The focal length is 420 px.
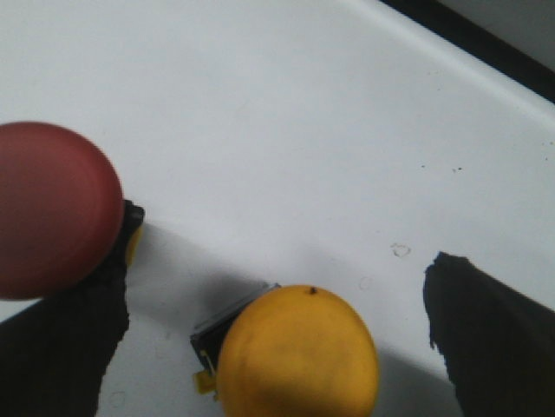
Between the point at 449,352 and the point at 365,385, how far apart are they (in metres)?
0.02

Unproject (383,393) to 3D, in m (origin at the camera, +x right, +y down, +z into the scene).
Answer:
(0.043, 0.083, 0.175)

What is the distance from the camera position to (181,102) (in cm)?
18.3

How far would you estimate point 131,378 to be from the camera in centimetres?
15.4

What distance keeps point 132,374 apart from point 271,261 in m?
0.07

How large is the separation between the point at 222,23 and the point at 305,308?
0.15 meters

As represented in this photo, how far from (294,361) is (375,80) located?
0.15m

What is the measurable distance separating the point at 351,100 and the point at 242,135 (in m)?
0.06

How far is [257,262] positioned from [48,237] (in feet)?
0.31

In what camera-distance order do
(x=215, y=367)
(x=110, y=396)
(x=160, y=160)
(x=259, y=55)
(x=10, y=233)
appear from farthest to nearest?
(x=259, y=55) → (x=160, y=160) → (x=110, y=396) → (x=215, y=367) → (x=10, y=233)

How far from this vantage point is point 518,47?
0.746 feet

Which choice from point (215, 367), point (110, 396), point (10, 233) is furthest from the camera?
point (110, 396)

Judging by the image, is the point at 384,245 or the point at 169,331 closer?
the point at 169,331

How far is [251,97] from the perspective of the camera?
19.2cm

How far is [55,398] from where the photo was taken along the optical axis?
7.1 cm

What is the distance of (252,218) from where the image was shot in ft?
0.59

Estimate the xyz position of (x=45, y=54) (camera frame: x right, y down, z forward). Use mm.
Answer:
(-94, -54, 173)

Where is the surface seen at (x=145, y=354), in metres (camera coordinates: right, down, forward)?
(-0.049, 0.060, 0.157)

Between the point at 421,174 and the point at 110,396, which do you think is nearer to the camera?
the point at 110,396

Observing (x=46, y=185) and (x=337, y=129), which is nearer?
(x=46, y=185)

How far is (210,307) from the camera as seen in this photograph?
16.6cm

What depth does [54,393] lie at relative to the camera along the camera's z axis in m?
0.07

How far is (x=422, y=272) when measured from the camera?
0.19 m
